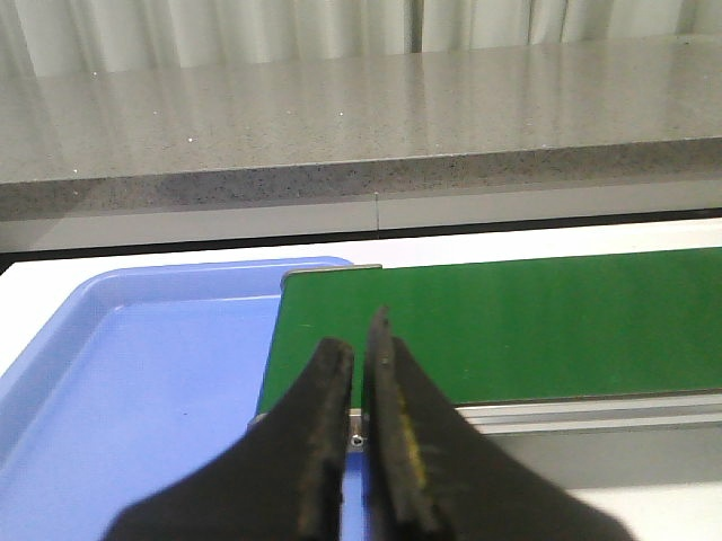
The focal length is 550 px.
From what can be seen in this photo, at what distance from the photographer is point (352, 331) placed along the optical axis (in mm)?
371

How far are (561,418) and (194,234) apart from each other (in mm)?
449

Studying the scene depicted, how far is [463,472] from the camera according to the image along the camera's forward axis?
66mm

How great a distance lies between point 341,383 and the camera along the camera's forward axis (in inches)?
3.62

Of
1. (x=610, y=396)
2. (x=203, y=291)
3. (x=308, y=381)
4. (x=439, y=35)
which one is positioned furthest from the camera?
(x=439, y=35)

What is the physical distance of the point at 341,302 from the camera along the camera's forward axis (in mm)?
401

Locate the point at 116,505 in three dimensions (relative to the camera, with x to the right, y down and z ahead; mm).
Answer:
(-148, 157, 337)

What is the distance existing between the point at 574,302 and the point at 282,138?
0.412 m

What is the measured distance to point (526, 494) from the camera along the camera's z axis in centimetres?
6.3

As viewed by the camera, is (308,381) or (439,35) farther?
(439,35)

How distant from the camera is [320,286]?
420 millimetres

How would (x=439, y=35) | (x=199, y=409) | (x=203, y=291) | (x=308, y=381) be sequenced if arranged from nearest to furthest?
1. (x=308, y=381)
2. (x=199, y=409)
3. (x=203, y=291)
4. (x=439, y=35)

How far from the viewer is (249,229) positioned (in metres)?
0.622

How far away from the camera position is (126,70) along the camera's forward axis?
1.081 metres

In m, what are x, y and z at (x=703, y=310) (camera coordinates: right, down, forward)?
(0.218, 0.042, 0.357)

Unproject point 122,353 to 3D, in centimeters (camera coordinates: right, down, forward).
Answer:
(-20.1, 9.1, 46.8)

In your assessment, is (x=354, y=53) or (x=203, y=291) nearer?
(x=203, y=291)

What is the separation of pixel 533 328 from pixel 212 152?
424mm

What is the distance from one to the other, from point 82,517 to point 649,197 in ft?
1.922

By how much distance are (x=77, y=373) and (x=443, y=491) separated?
0.459 m

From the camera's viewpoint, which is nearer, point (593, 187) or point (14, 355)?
point (14, 355)

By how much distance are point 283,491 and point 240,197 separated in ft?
1.828

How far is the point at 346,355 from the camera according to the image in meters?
0.102
